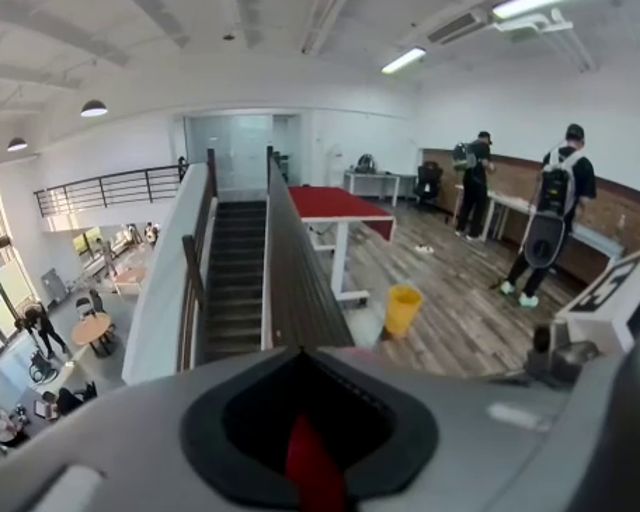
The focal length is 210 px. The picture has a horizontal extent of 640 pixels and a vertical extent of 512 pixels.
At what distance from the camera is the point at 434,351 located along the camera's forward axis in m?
1.117

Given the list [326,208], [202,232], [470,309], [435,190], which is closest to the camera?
[326,208]

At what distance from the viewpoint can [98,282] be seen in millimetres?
4382

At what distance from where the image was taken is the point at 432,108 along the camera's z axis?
3.590 metres

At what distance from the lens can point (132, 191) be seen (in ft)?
10.875

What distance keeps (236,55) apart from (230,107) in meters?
1.068

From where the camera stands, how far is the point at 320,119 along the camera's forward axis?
3.790m

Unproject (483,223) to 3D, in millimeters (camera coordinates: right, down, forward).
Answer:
(2389, -435, 2701)

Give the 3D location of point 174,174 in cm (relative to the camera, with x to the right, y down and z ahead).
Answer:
(-290.1, -163.9, 347.1)

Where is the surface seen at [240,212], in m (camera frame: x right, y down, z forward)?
(-1.568, -0.867, 3.940)

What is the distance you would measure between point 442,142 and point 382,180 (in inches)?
58.83

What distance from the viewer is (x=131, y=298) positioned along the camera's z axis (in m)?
4.166

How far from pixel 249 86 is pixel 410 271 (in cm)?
419.3

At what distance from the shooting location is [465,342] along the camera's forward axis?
3.796 ft

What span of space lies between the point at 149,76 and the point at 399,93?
5.209 meters

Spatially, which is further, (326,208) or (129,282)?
(129,282)

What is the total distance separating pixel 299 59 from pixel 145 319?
4.884 meters

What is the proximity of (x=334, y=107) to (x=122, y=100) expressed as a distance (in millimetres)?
4390

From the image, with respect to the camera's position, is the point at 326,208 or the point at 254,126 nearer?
the point at 326,208

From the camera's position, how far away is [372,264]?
201.1 centimetres

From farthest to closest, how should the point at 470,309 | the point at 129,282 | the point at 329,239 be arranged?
the point at 129,282 → the point at 329,239 → the point at 470,309

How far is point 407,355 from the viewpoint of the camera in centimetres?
109.8

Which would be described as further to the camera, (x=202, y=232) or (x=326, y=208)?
(x=202, y=232)
